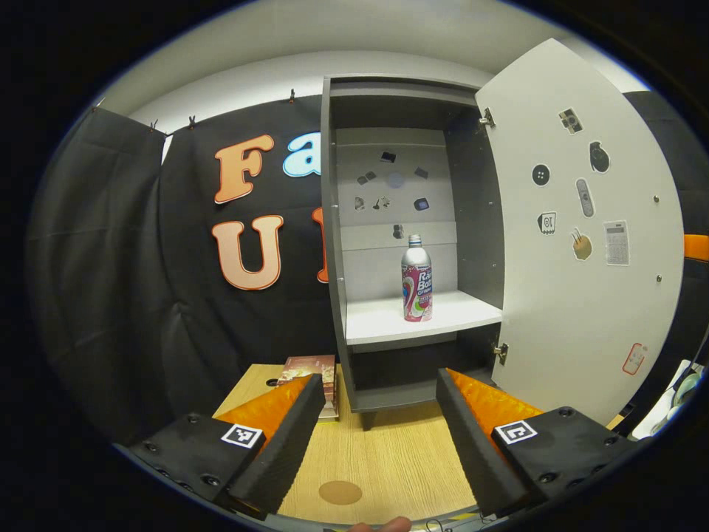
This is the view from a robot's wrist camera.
How far is pixel (252, 342) from where the picture was taken in inches? Number only. 11.7
How far is the bottle near (416, 279) from where the picture was taken in inches? Number only. 5.6
How far is pixel (477, 153) from where the picture was taken in inches? Number only. 6.2
How far is pixel (251, 263) from where the picture was taken in inches? Number only. 11.1
How far is pixel (425, 207) from where the picture was taken in inches? Number only. 8.7
How far is pixel (368, 305) from where the picture was taken in inches? Number only. 8.0
quick q: pixel (383, 432) under 3 in from the cam? Write 1 for yes and 0 for no. 0
